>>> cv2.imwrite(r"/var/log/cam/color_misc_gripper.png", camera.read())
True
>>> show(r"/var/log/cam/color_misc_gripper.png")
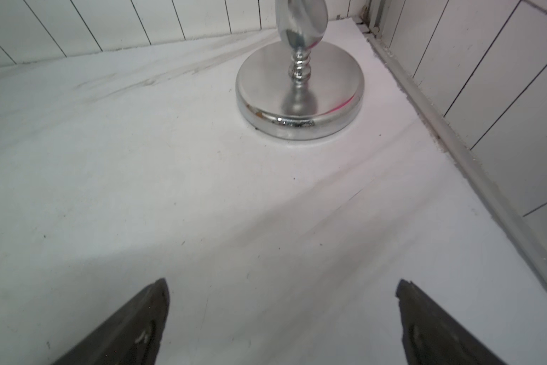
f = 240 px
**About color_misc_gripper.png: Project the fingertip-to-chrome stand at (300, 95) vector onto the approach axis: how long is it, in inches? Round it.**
8 inches.

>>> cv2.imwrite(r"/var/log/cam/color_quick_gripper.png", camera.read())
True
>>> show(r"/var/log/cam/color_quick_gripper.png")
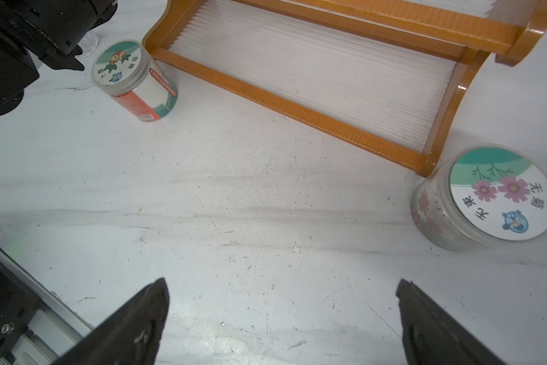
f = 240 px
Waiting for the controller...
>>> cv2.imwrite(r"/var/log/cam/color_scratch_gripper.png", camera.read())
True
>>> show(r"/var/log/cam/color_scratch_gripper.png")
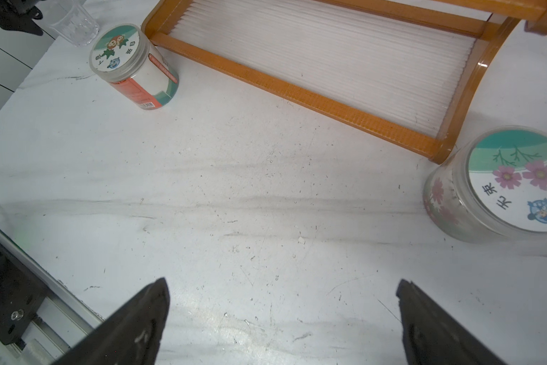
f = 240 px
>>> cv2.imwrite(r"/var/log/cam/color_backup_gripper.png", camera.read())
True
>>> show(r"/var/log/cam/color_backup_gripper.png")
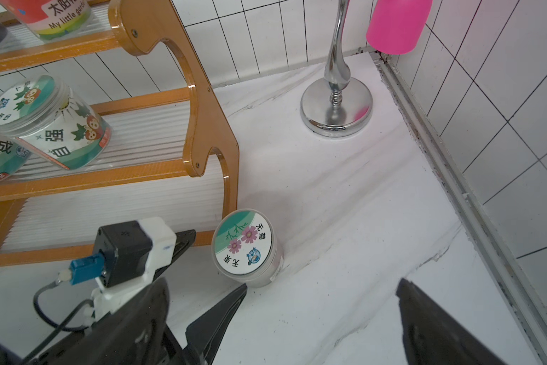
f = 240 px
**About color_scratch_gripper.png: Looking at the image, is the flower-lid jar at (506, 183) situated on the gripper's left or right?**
Right.

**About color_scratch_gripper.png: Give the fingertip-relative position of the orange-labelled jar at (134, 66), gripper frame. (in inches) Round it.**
8 inches to the left, 2 inches up, 11 inches forward.

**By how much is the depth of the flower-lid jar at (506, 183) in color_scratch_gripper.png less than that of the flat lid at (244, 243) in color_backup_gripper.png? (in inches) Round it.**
5 inches.

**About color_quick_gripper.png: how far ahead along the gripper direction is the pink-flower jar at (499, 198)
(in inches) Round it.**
4 inches.

